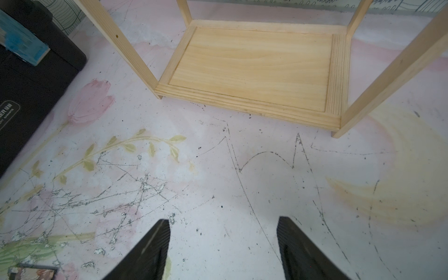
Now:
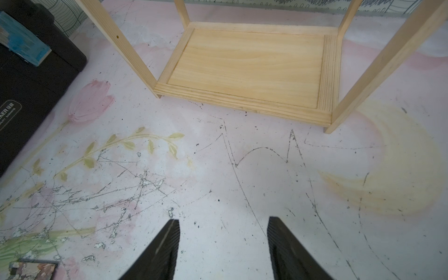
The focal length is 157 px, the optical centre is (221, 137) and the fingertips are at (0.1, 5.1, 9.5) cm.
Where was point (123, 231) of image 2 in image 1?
[124, 237]
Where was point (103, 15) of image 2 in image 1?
[102, 13]
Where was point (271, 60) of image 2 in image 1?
[276, 60]
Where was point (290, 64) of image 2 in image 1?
[296, 65]
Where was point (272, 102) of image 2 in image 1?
[277, 104]
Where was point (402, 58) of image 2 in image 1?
[425, 63]
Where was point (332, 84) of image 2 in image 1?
[341, 86]
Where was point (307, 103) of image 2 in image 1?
[314, 105]
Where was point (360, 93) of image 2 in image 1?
[375, 98]
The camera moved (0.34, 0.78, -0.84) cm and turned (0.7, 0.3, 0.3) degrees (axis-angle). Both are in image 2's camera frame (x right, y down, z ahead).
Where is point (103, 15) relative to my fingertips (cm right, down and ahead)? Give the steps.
Same point in image 1: (102, 13)
Lens distortion: small
Without the rotation = (102, 13) rotated by (-0.7, -0.3, -0.3) degrees = (101, 16)
Shift in x = 101 - 103 = -2 px, too small to triangulate
Depth by eye ≈ 18.6 cm
Right of the camera ≈ -14.0 cm
Down from the camera ≈ -13.5 cm
Offset = (right, down, depth) - fingertips = (-14.0, -13.5, 18.6) - (0.1, 5.1, 9.5) = (-14.1, -18.6, 9.1) cm
Would the fingertips close on that exact spot? no
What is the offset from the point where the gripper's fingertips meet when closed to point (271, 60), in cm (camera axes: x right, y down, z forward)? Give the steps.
Same point in image 1: (276, 60)
Lens distortion: small
Without the rotation = (276, 60) rotated by (-0.7, -0.3, -0.3) degrees = (274, 62)
Shift in x = 274 - 271 = 3 px, too small to triangulate
Depth by eye ≈ 27.0 cm
Right of the camera ≈ 8.5 cm
Down from the camera ≈ -12.2 cm
Offset = (right, down, depth) - fingertips = (8.5, -12.2, 27.0) - (0.1, 5.1, 9.5) = (8.4, -17.3, 17.5) cm
Would the fingertips close on that exact spot? no
